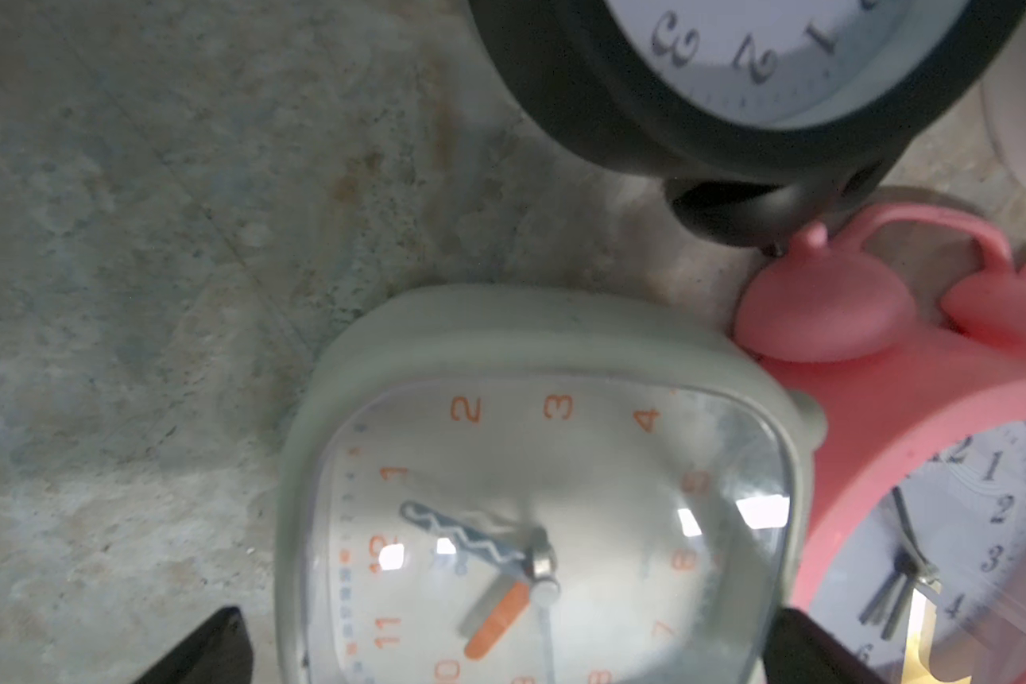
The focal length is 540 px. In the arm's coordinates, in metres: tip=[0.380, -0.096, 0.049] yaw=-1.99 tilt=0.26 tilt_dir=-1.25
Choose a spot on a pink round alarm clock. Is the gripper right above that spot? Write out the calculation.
Pink round alarm clock: pixel (980, 463)
Spot straight below the gripper: (500, 598)
Gap right in the image ~ 0.122 m
Gap up in the image ~ 0.007 m
Image right, in the arm's axes = (cos(yaw), sin(yaw)) = (cos(-1.99), sin(-1.99)) = (-0.407, -0.913)
Image up, in the arm's axes = (-sin(yaw), cos(yaw)) = (0.913, -0.407)
Move = gap right * image right + gap up * image up = 0.122 * (-0.407, -0.913) + 0.007 * (0.913, -0.407) = (-0.043, -0.114) m
Target = tip + move = (0.380, -0.096) + (-0.043, -0.114) = (0.337, -0.210) m
Distance to move = sqrt((-0.043)**2 + (-0.114)**2) = 0.122 m
Lined up (within 0.02 m)? 0.122 >= 0.02, so no
